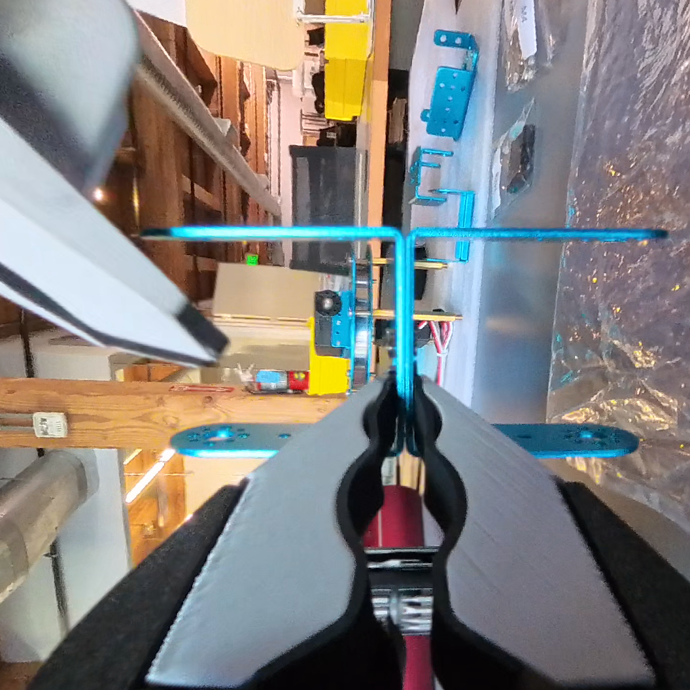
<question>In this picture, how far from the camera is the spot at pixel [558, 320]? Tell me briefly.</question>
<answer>I'd say 21 cm.</answer>
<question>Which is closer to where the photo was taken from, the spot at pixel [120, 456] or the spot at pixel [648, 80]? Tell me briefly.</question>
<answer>I'd say the spot at pixel [648, 80].</answer>
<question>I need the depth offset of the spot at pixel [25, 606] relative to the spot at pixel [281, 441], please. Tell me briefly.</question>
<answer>About 422 cm further away.</answer>
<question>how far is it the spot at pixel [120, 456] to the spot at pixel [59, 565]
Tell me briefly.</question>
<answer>It comes to 107 cm.</answer>
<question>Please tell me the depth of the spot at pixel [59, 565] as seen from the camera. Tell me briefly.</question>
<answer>434 cm from the camera.</answer>
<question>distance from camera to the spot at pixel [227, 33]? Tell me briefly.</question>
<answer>Its depth is about 125 cm.</answer>
